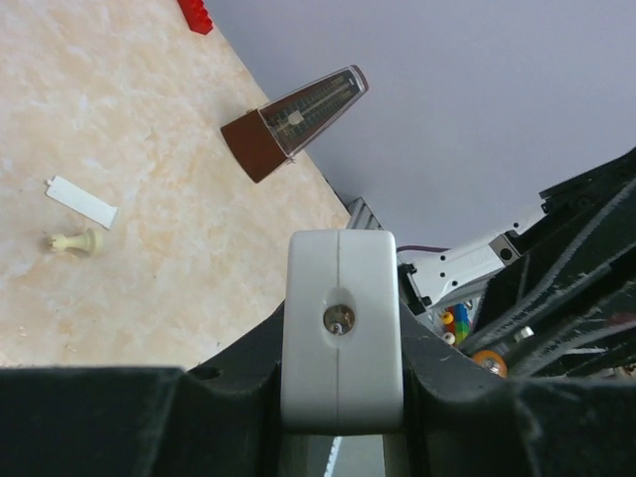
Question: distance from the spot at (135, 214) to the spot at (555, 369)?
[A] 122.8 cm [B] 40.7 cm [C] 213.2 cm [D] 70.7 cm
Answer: [B]

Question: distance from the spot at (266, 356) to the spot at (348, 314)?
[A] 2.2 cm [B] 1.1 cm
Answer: [A]

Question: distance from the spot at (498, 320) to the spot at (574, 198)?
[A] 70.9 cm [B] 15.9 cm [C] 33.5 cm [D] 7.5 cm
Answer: [D]

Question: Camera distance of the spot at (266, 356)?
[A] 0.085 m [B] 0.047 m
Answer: [A]

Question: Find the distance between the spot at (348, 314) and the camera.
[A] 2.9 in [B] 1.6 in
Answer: [A]

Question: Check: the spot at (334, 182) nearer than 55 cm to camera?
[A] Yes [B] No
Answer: [B]

